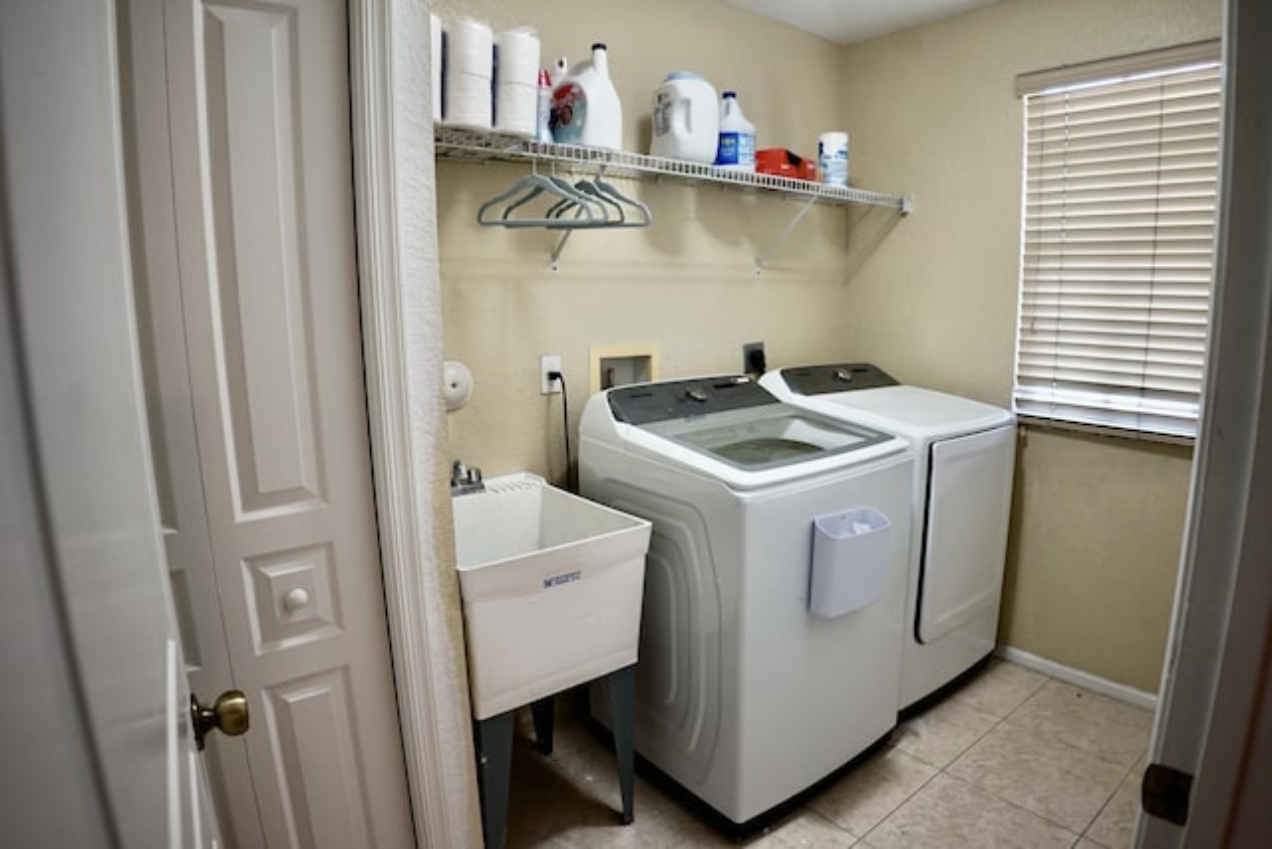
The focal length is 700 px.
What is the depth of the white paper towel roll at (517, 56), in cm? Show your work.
Edges: (520, 27), (520, 83)
Actual size: about 13.2 cm
Size in the image = 83 - 27 = 56 px
Distance = focal length * actual size / size in the image = 700 * 13.2 / 56 = 165.0 cm
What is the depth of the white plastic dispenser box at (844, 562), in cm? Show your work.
Edges: (848, 509), (848, 613)
Actual size: about 27.1 cm
Size in the image = 613 - 509 = 104 px
Distance = focal length * actual size / size in the image = 700 * 27.1 / 104 = 182.4 cm
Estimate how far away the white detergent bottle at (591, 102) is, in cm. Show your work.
Edges: (593, 43), (593, 148)
Actual size: about 27.9 cm
Size in the image = 148 - 43 = 105 px
Distance = focal length * actual size / size in the image = 700 * 27.9 / 105 = 186.0 cm
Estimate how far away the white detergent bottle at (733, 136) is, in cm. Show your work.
Edges: (733, 90), (727, 167)
Actual size: about 24.6 cm
Size in the image = sqrt((733 - 727)^2 + (167 - 90)^2) = 77 px
Distance = focal length * actual size / size in the image = 700 * 24.6 / 77 = 223.6 cm
